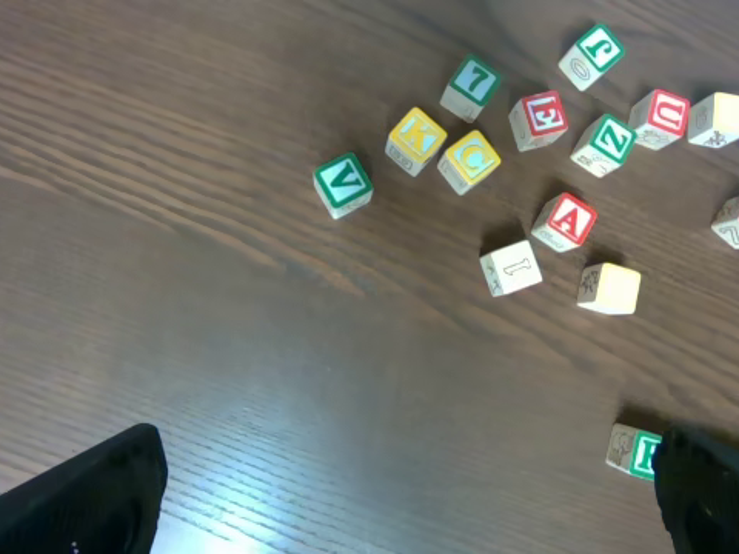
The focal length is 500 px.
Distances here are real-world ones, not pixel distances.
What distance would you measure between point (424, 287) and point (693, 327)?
0.706ft

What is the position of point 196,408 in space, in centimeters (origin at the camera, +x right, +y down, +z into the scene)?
(-11.4, 8.8, 34.1)

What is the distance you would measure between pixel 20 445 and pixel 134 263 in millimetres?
133

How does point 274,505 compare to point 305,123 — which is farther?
point 305,123

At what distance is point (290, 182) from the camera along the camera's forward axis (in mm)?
361

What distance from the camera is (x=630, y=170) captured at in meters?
0.381

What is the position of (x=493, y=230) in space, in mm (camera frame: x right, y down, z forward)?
(93, -35, 368)

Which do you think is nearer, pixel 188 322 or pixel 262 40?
pixel 188 322

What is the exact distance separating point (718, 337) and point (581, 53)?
244mm

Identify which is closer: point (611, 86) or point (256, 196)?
point (256, 196)

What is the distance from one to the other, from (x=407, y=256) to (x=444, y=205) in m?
0.047

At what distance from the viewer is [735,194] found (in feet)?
1.264

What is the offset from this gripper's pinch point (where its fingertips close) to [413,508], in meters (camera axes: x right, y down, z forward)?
(0.025, 0.126, 0.247)

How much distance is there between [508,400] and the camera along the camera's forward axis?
35.5cm

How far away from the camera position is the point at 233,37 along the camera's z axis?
0.371 m

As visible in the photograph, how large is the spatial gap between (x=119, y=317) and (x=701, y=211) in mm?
441

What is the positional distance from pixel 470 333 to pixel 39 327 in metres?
0.289

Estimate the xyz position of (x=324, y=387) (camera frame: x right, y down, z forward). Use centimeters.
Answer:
(-3.1, 7.6, 34.7)

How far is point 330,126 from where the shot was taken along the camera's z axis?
0.368 m

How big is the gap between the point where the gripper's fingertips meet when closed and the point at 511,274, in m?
0.258

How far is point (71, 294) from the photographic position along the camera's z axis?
1.126 feet

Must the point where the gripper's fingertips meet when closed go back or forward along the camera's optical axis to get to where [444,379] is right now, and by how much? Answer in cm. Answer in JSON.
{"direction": "forward", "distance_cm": 25.8}

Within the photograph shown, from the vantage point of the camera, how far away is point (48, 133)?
0.354m

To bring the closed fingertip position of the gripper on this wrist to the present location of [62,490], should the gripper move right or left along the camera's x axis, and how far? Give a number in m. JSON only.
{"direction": "left", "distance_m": 0.048}

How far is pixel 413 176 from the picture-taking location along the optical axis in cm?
36.8
